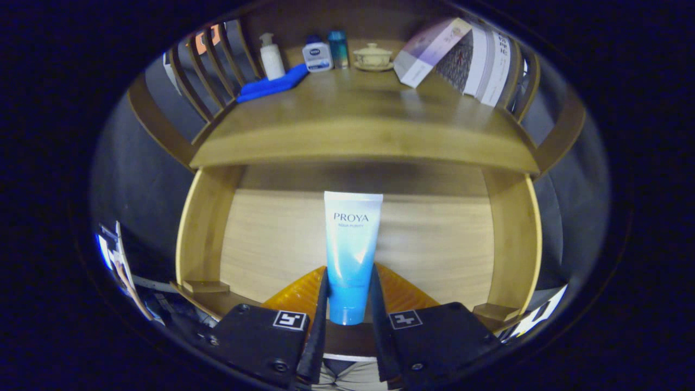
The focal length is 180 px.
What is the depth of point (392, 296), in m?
0.085
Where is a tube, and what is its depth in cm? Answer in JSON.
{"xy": [350, 250], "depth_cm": 11.7}
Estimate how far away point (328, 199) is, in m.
0.115
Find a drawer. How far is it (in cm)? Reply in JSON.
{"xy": [206, 227], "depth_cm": 21.4}
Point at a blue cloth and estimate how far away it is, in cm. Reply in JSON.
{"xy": [271, 86], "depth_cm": 24.8}
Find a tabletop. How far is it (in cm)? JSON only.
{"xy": [358, 130], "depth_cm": 17.8}
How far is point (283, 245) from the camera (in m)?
0.256
